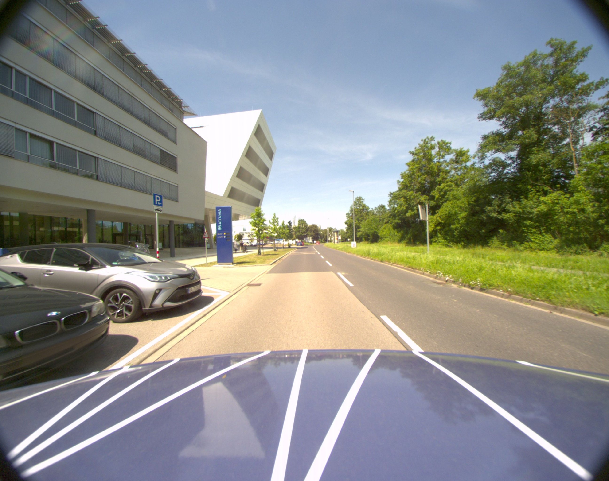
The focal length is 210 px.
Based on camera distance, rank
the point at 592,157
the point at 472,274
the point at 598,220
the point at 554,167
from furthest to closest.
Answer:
the point at 554,167 > the point at 598,220 > the point at 592,157 > the point at 472,274

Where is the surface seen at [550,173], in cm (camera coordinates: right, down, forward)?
(2102, -593, 1834)

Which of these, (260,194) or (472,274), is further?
(260,194)

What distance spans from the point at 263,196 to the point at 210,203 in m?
17.9

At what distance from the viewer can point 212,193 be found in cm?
3508

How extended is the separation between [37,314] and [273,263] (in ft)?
43.8

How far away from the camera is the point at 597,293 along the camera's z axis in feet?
15.3

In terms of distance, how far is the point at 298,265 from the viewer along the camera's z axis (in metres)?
14.6

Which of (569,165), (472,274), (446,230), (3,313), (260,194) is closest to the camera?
(3,313)

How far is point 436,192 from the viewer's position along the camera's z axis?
28.8 metres

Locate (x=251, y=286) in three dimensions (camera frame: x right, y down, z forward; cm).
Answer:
(-213, 172, 838)

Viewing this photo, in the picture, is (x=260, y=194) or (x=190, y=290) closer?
(x=190, y=290)

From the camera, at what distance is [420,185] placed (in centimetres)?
3488

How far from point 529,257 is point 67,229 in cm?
4519

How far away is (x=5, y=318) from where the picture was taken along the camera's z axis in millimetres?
2274

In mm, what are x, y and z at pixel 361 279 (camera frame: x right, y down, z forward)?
(2312, 1543, 8925)

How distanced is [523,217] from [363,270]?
677 inches

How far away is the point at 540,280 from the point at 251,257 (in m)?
19.4

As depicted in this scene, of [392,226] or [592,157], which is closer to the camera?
[592,157]

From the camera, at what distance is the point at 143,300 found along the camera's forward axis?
401 cm

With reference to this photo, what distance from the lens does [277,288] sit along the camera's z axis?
311 inches

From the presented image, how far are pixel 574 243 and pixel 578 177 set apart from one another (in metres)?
4.76

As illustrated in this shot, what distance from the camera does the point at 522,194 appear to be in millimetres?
19399
